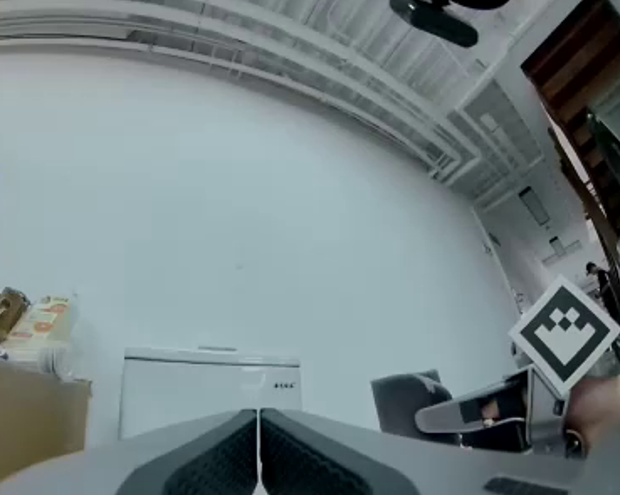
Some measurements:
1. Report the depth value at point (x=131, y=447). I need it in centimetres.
5.4 centimetres
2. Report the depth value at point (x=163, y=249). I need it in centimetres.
69.6 centimetres
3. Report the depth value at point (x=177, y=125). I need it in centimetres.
107.9 centimetres
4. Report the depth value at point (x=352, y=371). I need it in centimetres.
81.9 centimetres
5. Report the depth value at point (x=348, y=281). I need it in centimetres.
106.3 centimetres
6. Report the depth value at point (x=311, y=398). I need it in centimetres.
68.2 centimetres
